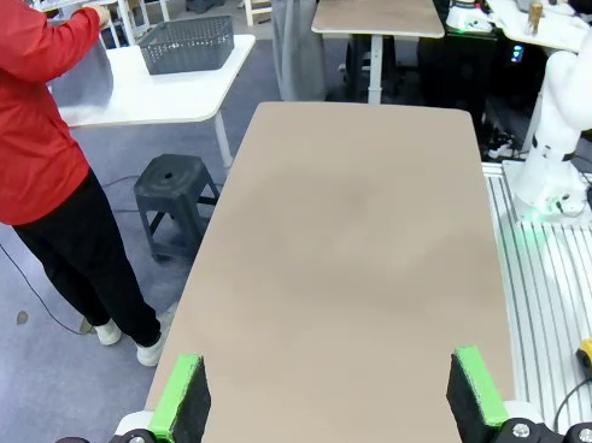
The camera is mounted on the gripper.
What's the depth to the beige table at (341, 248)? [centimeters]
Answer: ~83.8 centimeters.
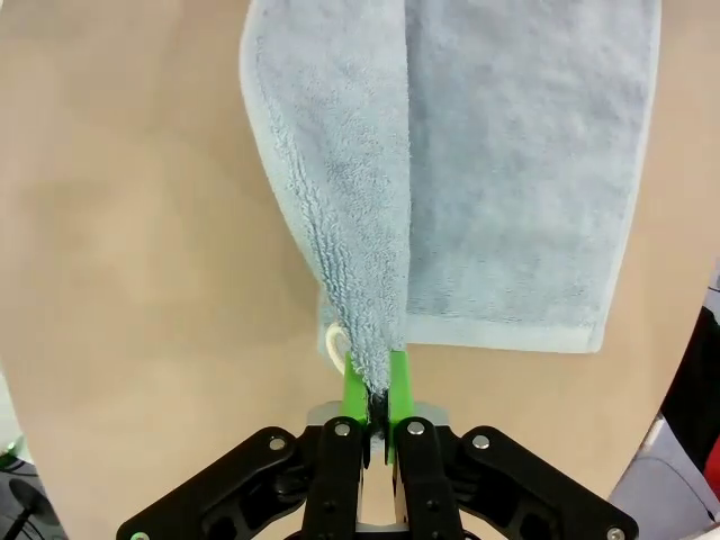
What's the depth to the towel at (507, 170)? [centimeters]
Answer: ~22.4 centimeters.
